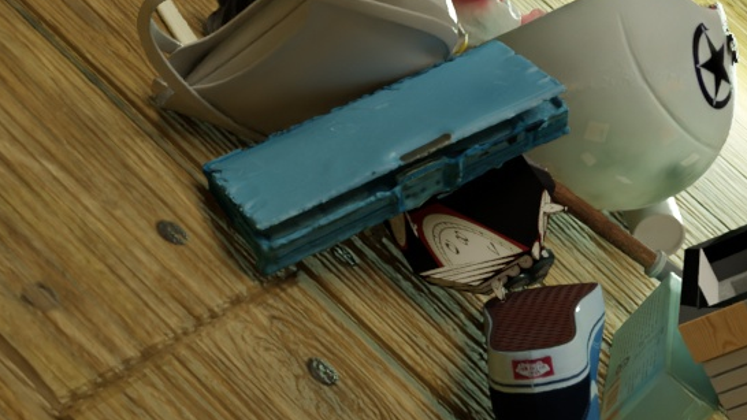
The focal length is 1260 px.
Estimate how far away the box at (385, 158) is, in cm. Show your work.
Opposite edges: (230, 223), (550, 75)
Physical span ~ 22.8 cm
Span in pixels = sqrt((550 - 230)**2 + (223 - 75)**2) = 353 px
Depth = focal length * physical span / span in pixels = 1260 * 22.8 / 353 = 81.4 cm
